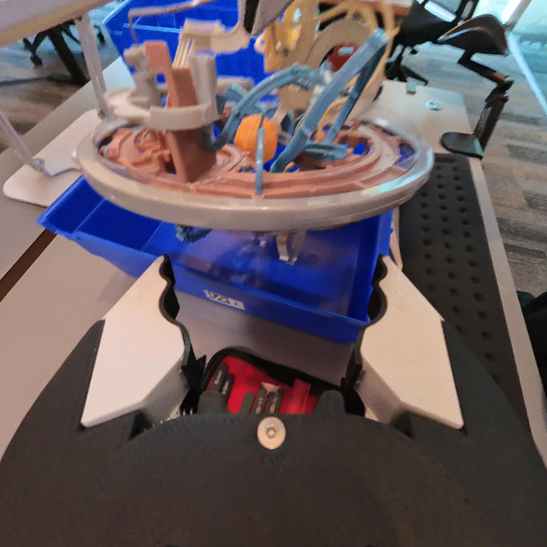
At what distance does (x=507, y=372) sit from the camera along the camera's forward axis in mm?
214

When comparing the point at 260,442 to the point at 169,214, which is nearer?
the point at 260,442

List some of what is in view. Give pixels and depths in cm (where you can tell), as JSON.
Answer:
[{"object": "round maze toy", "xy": [254, 204], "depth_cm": 8.6}, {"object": "orange ball", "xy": [252, 138]}, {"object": "black perforated mat", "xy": [444, 266], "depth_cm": 27.0}, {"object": "blue bin", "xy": [266, 308]}, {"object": "red tool case", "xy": [257, 386], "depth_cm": 21.8}]

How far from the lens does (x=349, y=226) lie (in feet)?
1.05

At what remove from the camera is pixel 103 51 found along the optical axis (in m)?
2.09

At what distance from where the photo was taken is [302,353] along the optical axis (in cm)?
24.0

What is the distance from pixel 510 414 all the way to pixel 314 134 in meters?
0.14

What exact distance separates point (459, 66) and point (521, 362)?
3.32m

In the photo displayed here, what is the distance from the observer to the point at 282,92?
4.97 inches

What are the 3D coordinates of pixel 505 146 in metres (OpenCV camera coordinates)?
(1.720, -0.942, 1.704)

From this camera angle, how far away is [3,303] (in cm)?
24.9

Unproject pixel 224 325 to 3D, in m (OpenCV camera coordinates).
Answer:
(-0.054, 0.056, 0.250)

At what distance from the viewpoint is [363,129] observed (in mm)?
149

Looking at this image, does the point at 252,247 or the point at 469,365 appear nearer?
the point at 469,365

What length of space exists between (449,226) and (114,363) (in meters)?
0.37

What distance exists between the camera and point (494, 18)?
1.394 feet

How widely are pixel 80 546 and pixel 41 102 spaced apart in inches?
107.72

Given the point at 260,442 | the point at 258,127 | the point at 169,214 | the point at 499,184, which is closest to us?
the point at 260,442
